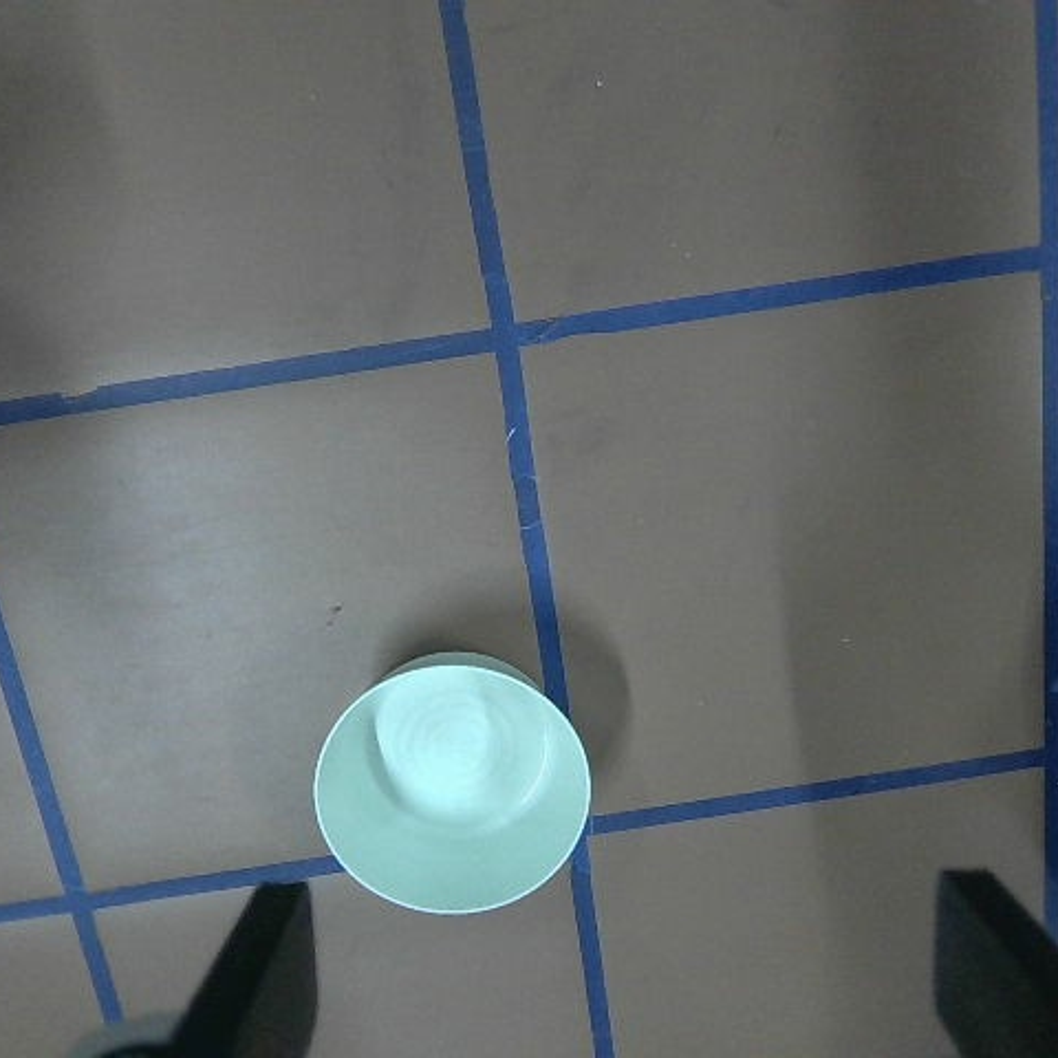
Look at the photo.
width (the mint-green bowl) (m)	0.116
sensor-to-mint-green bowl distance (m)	0.494
